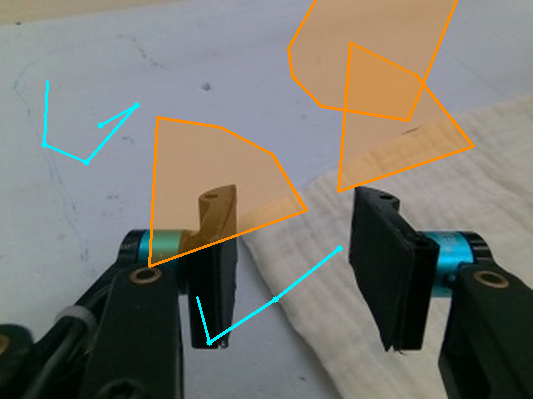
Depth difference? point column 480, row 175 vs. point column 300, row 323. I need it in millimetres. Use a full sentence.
Behind point column 300, row 323, at a greater camera distance, sits point column 480, row 175, by 66 mm.

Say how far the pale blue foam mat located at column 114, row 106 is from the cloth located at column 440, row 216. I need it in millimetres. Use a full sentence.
The straight-line distance between the pale blue foam mat located at column 114, row 106 and the cloth located at column 440, row 216 is 180 mm.

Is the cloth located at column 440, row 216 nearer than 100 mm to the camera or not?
No

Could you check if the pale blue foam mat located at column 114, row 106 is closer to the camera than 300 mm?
Yes

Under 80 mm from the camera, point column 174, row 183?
No

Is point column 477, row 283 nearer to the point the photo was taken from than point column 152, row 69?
Yes

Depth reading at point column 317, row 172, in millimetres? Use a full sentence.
By my estimate, point column 317, row 172 is 188 mm from the camera.

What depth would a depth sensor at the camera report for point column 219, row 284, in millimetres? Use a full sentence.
The distance between the lens and point column 219, row 284 is 73 mm.

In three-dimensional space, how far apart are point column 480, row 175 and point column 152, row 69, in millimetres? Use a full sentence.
The distance from point column 480, row 175 to point column 152, row 69 is 201 mm.

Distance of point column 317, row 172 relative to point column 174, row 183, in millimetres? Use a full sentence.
The distance from point column 174, row 183 to point column 317, row 172 is 72 mm.

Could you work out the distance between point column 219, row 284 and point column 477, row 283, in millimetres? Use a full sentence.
Point column 219, row 284 and point column 477, row 283 sit about 50 mm from each other.

